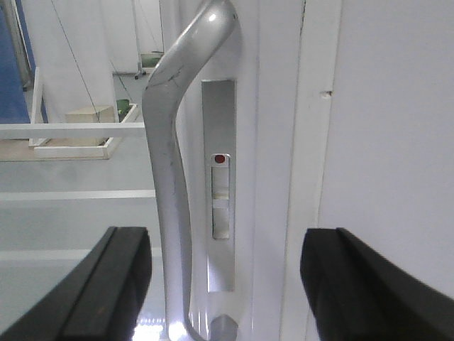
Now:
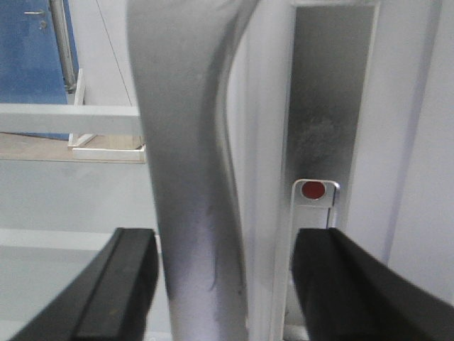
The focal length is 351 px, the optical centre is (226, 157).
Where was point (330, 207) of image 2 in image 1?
[228, 166]
